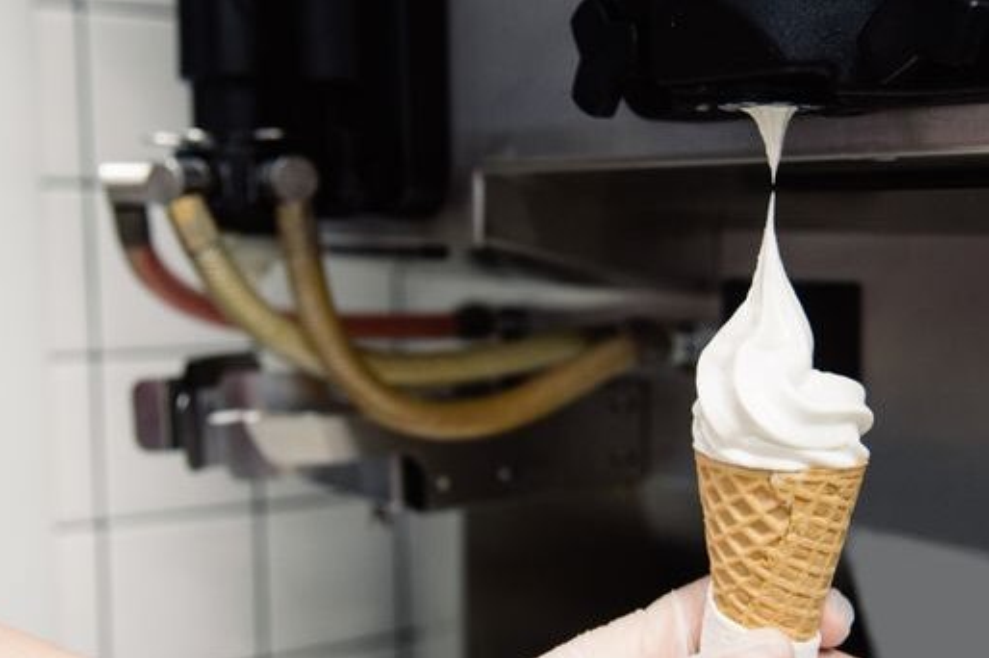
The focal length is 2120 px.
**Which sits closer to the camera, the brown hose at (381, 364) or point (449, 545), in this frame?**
the brown hose at (381, 364)

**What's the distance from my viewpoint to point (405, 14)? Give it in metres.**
0.852 m

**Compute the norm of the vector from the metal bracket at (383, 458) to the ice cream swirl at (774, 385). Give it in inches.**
14.3 in

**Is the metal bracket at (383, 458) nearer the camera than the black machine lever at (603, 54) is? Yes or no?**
no

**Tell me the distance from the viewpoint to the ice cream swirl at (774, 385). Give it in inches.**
24.0 in

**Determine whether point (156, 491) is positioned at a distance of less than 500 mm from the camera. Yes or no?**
no

